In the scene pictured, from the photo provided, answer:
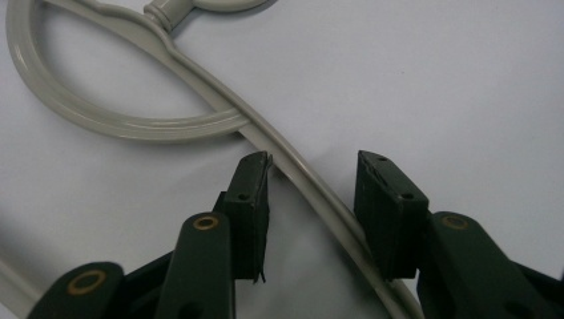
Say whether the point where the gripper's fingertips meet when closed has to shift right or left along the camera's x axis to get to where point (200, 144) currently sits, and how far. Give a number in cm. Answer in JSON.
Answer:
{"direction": "left", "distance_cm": 4.2}

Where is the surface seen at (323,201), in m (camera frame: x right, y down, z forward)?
(0.014, 0.015, 0.100)

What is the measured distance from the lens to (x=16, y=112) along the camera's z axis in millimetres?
117

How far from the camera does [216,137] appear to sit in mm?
115

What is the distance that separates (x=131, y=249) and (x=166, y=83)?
6.7 centimetres

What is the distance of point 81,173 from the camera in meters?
0.110

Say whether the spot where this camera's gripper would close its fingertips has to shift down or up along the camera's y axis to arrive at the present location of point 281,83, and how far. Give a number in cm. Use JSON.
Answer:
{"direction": "up", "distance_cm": 4.0}

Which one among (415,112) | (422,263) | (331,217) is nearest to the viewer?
(422,263)

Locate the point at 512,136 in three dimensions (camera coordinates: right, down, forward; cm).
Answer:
(9.6, -1.0, 11.9)

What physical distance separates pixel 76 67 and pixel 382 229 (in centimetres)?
13.7

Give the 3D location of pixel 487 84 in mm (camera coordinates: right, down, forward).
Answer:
(90, -33, 126)

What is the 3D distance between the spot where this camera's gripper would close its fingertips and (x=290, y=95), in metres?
0.036

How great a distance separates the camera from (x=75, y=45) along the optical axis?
0.126 m

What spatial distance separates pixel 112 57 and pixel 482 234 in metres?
0.146

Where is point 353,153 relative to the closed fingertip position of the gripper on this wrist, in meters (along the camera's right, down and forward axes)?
(0.019, -0.010, 0.002)

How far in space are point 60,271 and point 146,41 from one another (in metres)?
0.093

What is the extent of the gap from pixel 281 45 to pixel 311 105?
0.106 feet

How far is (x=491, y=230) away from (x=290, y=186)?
7.7cm

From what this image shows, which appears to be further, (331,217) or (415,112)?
(415,112)

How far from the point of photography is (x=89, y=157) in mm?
112

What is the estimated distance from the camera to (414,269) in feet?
0.237

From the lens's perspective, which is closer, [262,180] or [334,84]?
[262,180]

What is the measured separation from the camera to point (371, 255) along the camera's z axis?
8.9 cm

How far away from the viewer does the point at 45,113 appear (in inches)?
4.61

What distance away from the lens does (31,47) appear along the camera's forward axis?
0.379ft

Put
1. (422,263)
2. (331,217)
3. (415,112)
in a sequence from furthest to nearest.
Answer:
(415,112) > (331,217) > (422,263)

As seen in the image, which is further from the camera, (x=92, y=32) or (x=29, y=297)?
(x=92, y=32)
